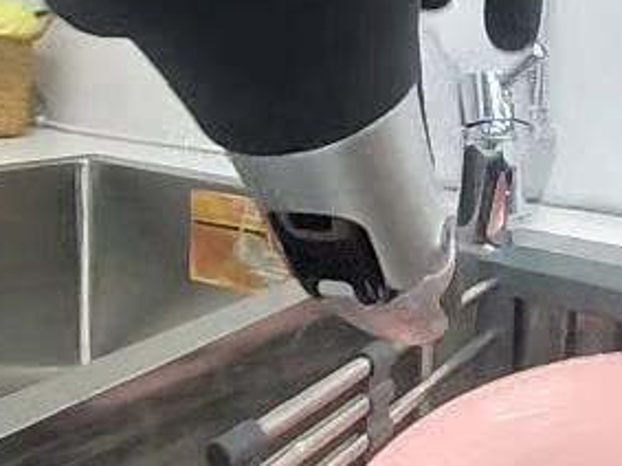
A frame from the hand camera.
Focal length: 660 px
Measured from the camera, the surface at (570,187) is 44 cm away.
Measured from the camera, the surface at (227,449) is 20 cm away.
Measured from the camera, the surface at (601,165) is 42 cm away.
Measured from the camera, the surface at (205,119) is 7 cm away.
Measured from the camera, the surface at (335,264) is 8 cm away.
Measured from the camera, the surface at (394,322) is 10 cm away.
